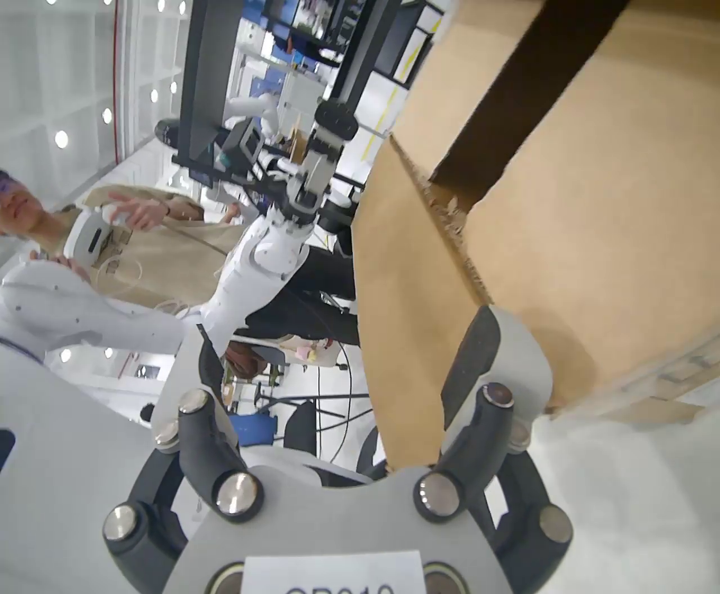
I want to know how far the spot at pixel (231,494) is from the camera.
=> roughly 2.1 inches
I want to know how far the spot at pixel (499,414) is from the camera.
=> roughly 2.7 inches
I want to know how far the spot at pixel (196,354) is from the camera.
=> roughly 3.8 inches
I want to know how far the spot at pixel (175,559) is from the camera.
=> roughly 2.2 inches
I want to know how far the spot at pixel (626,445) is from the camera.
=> roughly 6.8 inches
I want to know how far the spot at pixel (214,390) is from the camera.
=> roughly 3.4 inches
